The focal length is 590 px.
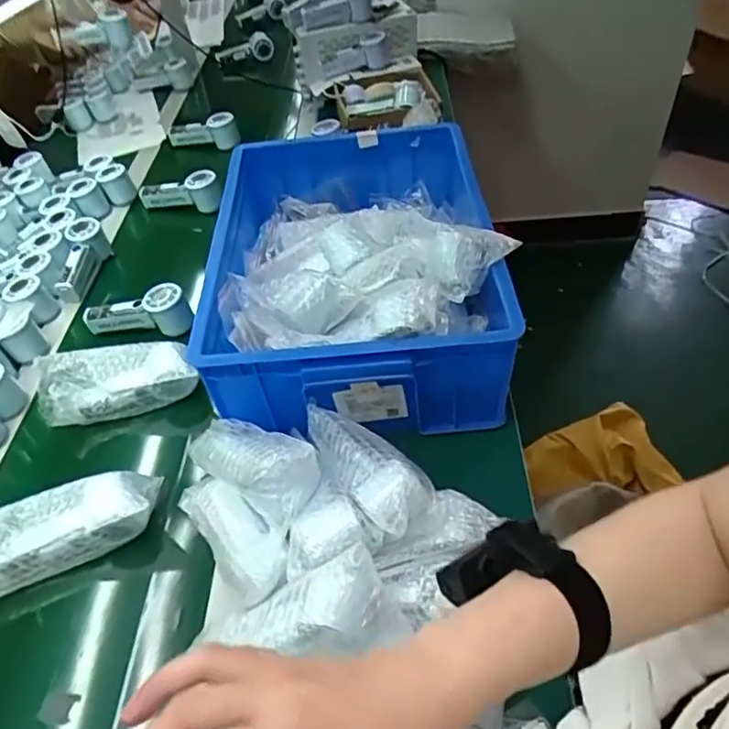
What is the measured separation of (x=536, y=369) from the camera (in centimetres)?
195.2

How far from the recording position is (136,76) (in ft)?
4.773

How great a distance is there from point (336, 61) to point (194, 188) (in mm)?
452

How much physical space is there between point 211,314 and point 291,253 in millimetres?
161

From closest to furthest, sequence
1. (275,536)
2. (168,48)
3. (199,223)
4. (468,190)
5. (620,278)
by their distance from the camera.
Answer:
(275,536), (468,190), (199,223), (168,48), (620,278)

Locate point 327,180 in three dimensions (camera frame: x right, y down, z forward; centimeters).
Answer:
(-5.9, -29.1, 92.9)

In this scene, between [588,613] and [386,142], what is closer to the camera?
[588,613]

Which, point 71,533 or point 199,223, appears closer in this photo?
point 71,533

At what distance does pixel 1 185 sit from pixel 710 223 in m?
2.102

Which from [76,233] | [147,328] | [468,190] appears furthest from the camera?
[76,233]

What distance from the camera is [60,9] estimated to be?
1.574m

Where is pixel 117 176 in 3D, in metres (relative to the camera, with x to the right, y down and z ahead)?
(-0.450, -0.343, 1.070)

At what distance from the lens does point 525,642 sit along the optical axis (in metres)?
0.277

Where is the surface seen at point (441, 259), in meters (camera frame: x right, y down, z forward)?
(0.085, -0.115, 0.644)

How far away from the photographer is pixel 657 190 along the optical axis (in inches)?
83.24

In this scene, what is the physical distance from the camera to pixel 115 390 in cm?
74.8

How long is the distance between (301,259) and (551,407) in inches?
56.99

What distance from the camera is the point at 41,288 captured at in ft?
2.912

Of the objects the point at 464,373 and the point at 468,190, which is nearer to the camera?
the point at 464,373

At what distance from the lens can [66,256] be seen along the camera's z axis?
0.951 metres

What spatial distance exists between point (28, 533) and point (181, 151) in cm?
89.6

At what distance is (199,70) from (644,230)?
1.519 meters

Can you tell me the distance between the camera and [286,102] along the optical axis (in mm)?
1520
